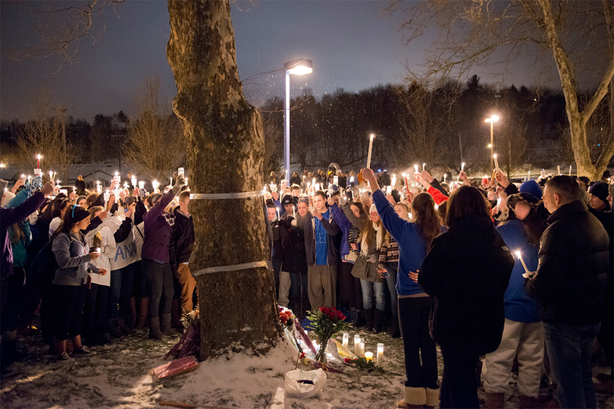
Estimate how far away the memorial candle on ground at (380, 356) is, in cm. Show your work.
Endpoints: (380, 342), (379, 366)
Real span ≈ 31.3 cm
Span in pixels = √((380 - 379)² + (366 - 342)²) = 24 px
Focal length ≈ 420 px
Depth = focal length × real span / span in pixels = 420 × 31.3 / 24 = 547.8 cm
